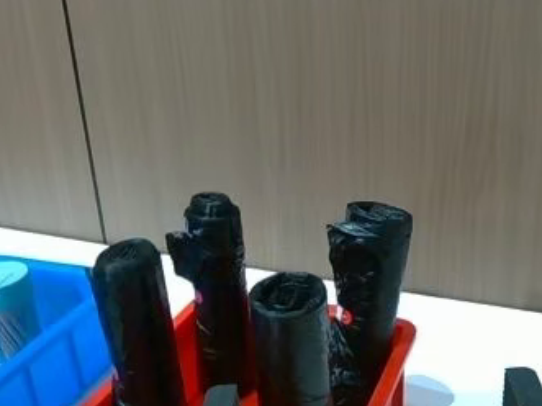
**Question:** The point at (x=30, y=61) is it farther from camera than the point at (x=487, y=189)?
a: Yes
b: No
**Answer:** a

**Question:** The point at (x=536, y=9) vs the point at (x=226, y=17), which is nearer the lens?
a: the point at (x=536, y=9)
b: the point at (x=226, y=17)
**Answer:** a

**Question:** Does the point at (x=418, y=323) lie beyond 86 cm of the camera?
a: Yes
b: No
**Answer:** b

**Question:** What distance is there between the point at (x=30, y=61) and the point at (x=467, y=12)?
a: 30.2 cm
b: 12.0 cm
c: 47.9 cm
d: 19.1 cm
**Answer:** c

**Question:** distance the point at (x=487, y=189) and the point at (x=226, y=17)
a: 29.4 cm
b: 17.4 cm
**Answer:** a

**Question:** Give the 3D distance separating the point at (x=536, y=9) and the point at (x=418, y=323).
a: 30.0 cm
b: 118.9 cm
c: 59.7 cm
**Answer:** a

